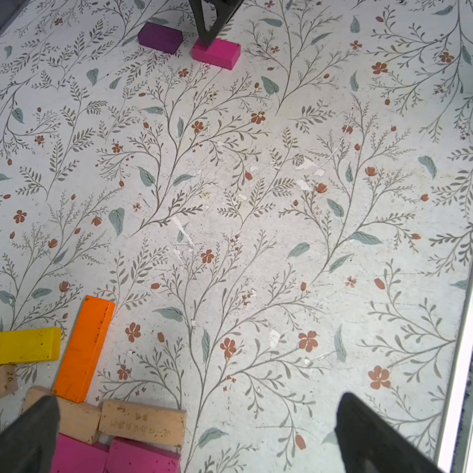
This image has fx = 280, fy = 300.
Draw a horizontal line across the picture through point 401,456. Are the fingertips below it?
no
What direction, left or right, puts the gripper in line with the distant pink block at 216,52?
right
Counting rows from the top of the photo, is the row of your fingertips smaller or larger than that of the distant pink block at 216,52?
larger
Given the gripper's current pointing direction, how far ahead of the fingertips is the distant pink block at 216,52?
~37.7 cm
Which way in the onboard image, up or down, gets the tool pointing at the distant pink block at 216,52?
up
